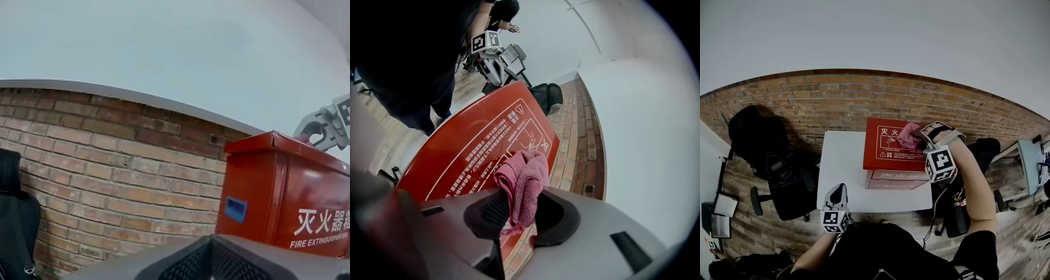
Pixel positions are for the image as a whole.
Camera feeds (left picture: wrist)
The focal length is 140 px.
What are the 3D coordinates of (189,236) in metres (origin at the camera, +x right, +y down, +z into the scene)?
(0.046, 0.415, 0.524)

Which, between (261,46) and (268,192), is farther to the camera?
(261,46)

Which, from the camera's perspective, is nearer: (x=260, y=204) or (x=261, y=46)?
(x=260, y=204)

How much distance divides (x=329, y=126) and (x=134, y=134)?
64.1 cm

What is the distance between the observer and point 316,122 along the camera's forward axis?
23.0 cm

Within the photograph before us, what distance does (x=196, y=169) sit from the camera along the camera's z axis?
0.590 m

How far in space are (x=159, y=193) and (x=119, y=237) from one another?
0.257 m

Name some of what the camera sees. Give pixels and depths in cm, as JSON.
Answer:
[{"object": "red box", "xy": [300, 201], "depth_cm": 14.0}, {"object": "brick wall", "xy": [117, 169], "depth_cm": 56.7}]

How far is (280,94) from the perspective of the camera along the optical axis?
21.89 inches

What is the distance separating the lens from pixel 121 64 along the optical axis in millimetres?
502

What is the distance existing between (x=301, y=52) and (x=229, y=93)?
781mm

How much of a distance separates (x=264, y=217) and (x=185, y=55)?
588mm

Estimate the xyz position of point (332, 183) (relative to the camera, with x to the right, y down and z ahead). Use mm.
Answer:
(272, 65, 143)

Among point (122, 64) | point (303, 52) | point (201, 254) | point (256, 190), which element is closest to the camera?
point (201, 254)

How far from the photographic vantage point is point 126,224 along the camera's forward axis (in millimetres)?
520

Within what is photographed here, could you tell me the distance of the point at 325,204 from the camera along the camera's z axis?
136 mm

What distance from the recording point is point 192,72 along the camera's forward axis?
520 millimetres

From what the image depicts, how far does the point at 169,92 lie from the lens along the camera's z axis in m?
0.496
